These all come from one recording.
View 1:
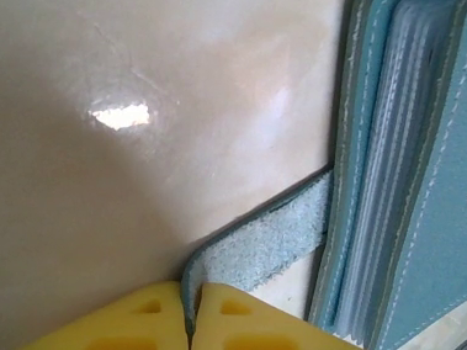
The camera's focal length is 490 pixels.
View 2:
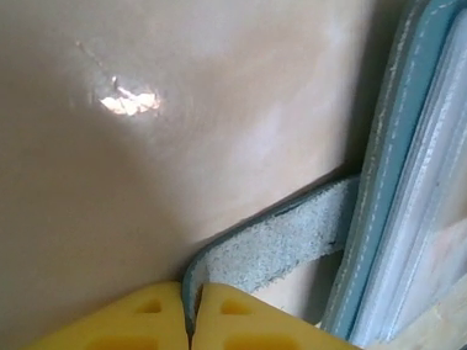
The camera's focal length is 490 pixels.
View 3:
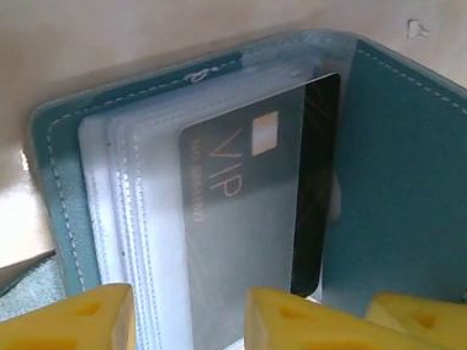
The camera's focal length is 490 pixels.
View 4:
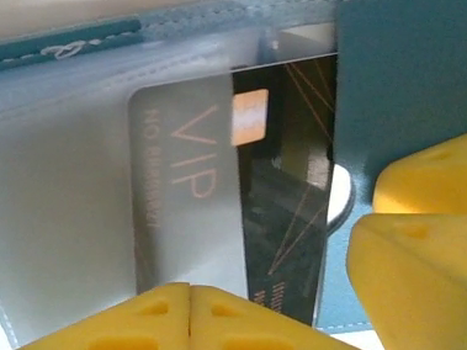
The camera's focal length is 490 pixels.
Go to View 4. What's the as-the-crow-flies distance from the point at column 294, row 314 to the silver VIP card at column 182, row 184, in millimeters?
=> I'd say 57 millimeters.
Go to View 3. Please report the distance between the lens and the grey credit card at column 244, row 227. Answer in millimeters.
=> The camera is 141 millimeters from the grey credit card at column 244, row 227.
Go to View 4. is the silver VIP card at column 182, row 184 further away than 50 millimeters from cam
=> yes
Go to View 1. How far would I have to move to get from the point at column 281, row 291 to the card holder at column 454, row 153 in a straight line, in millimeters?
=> Best guess: 50 millimeters.
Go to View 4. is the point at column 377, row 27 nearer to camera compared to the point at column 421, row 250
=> no
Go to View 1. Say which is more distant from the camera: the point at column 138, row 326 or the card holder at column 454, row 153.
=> The card holder at column 454, row 153 is farther.
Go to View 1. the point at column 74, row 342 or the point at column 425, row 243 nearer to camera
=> That's the point at column 74, row 342.
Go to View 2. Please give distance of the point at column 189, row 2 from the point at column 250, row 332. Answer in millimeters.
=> 49 millimeters
